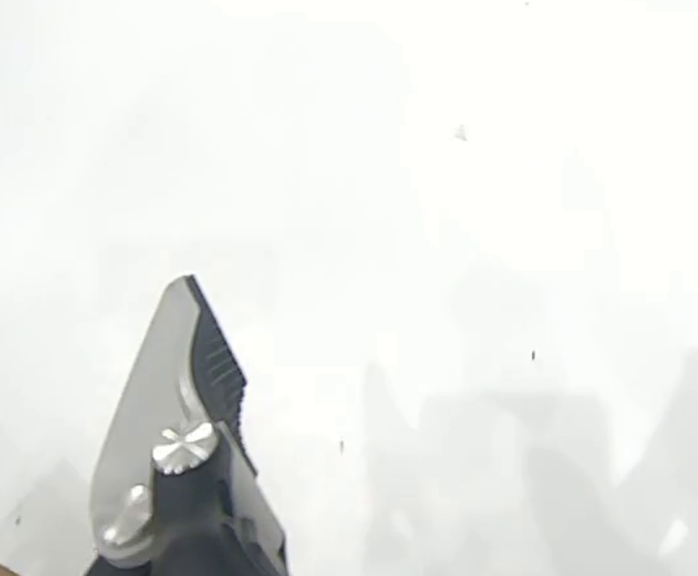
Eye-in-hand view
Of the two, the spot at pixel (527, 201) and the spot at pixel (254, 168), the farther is the spot at pixel (254, 168).
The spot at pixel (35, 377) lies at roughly 29.2 centimeters from the camera.
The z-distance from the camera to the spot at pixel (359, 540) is 22.3 centimeters.
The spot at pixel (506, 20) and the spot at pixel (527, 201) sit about 10.1 centimeters from each other.
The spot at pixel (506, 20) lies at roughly 28.4 centimeters from the camera.
